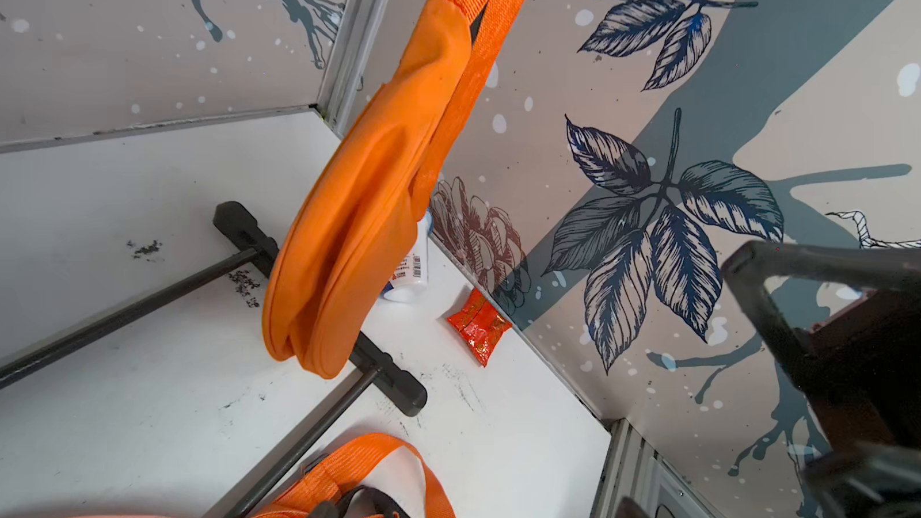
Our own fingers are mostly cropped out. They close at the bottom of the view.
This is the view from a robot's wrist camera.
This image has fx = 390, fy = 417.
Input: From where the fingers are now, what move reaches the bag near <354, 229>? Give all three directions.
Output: 0.063 m left, 0.024 m up, 0.137 m forward.
